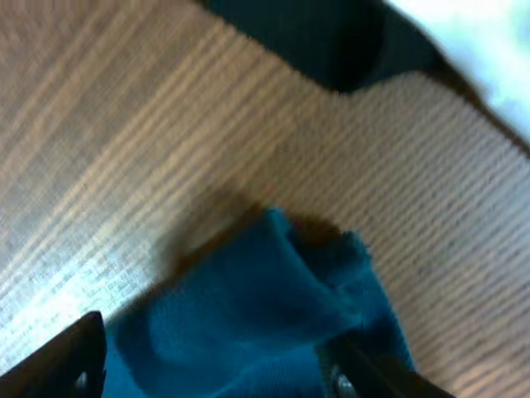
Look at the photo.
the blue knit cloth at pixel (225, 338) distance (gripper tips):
0.5 inches
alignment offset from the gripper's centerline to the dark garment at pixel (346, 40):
right: 1.2 inches / up: 2.8 inches
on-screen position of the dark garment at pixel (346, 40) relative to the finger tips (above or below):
above
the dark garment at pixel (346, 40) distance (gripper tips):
3.1 inches
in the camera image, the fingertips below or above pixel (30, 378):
above
